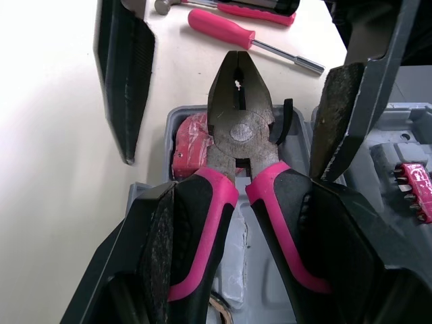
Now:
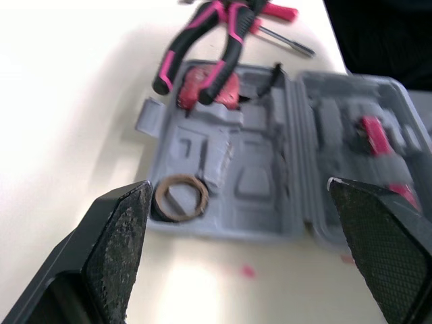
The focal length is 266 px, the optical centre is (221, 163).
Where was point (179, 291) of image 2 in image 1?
out of view
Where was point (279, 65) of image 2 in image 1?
[290, 101]
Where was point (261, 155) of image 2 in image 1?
hidden
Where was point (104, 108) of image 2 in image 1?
[80, 187]
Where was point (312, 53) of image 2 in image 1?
[321, 70]
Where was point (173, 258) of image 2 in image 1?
out of view
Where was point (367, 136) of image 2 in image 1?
[414, 194]
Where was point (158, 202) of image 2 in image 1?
out of view
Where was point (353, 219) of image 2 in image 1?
on the gripper
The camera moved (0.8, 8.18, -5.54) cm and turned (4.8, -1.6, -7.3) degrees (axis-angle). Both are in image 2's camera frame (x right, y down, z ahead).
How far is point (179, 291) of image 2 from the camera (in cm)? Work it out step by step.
In image 1: out of view, so can't triangulate
Depth by eye ≈ 17.8 cm
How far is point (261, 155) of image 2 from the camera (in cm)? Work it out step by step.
In image 1: hidden, so can't triangulate
Depth by eye ≈ 24.0 cm
